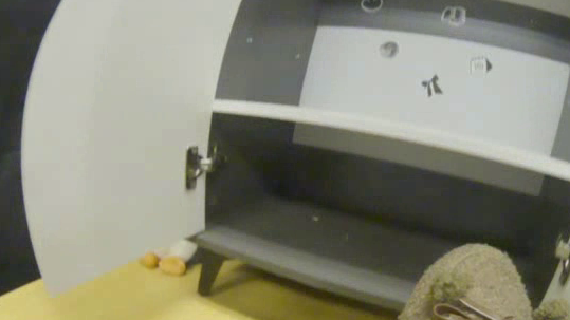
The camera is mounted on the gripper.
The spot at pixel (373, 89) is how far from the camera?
62cm

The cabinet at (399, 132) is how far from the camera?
31cm

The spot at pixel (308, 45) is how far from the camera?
66cm

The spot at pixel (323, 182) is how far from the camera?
63cm

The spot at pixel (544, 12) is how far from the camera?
44cm

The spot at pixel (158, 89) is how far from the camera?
37cm

